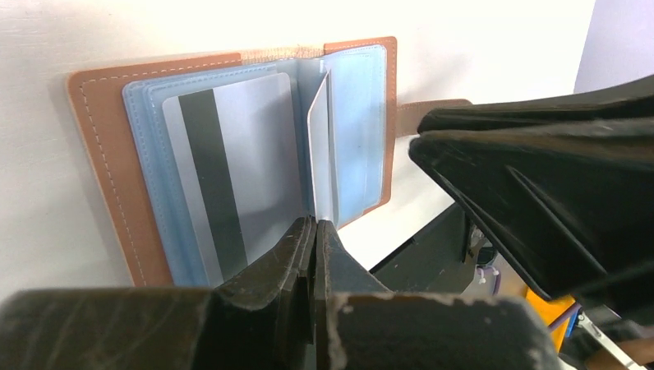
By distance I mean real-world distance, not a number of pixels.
[INFO] point-to-point distance point (509, 105)–point (358, 105): 0.074 metres
[INFO] point (509, 105) vs point (573, 60) closest: point (509, 105)
[INFO] distance between point (177, 140) and point (255, 209): 0.046 metres
[INFO] estimated depth of point (177, 140): 0.123 metres
[INFO] point (358, 105) vs point (344, 258) closest: point (344, 258)
[INFO] point (343, 198) z-depth: 0.203 metres
[INFO] estimated 3D distance, point (343, 198) to point (573, 60): 0.493 metres
[INFO] point (255, 209) range from camera: 0.156 metres
